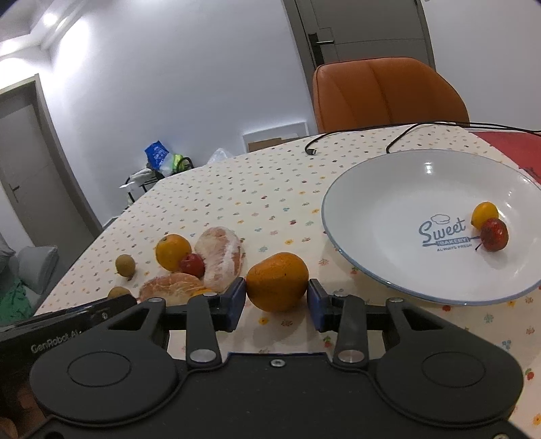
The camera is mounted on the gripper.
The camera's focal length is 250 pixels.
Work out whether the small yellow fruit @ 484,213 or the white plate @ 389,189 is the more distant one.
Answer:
the white plate
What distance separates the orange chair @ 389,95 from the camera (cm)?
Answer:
57.4 centimeters
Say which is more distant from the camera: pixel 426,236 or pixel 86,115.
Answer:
pixel 86,115
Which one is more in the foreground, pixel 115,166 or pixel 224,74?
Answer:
pixel 224,74
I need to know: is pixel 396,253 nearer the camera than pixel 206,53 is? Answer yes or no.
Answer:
yes
